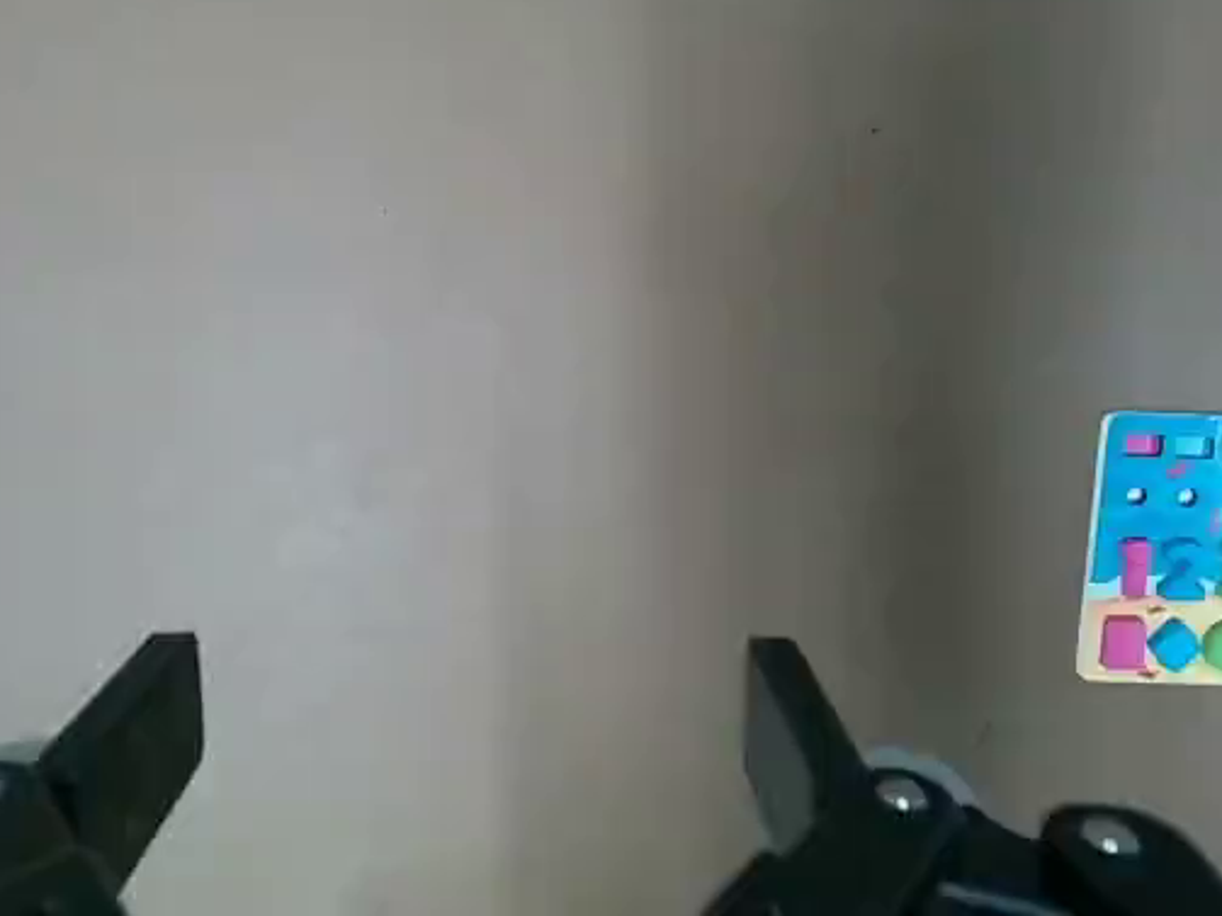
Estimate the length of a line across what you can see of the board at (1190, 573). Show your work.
True size ≈ 18.0 cm
Edges: (1188, 684), (1194, 415)
Apparent size = √((1194 - 1188)² + (684 - 415)²) = 269 px
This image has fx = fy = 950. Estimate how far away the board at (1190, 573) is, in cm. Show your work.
Distance = focal length × true size / apparent size = 950 × 18.0 / 269 = 63.6 cm
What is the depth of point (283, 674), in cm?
61.5
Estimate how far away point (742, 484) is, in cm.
60.0
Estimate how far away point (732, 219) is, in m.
0.581
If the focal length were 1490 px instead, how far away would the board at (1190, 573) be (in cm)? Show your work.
Distance = focal length × true size / apparent size = 1490 × 18.0 / 269 = 99.7 cm
